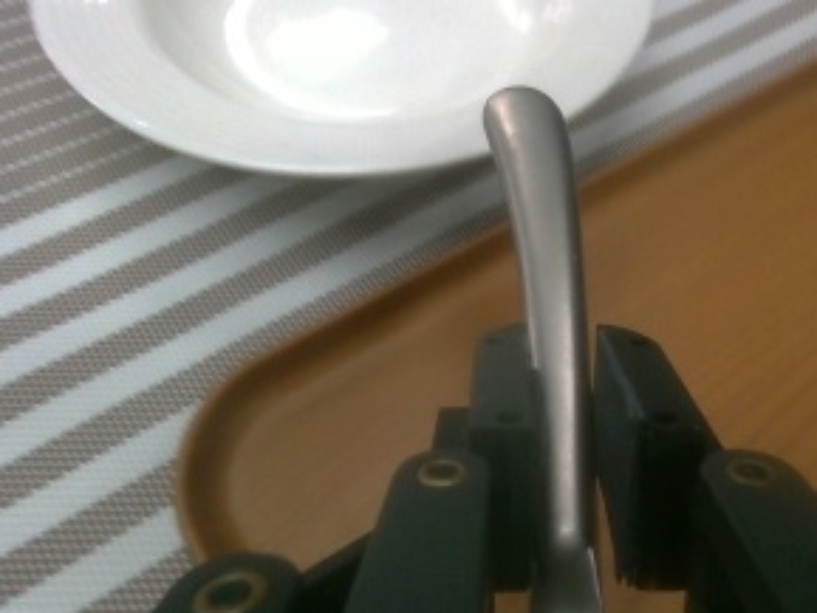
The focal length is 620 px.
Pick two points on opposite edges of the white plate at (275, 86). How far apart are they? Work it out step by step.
Real size ≈ 15.7 cm
Edges: (74, 87), (606, 87)
Size in pixels = 606 - 74 = 532 px
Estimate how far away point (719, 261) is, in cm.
19.9
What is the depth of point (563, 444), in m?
0.091
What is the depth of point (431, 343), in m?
0.178
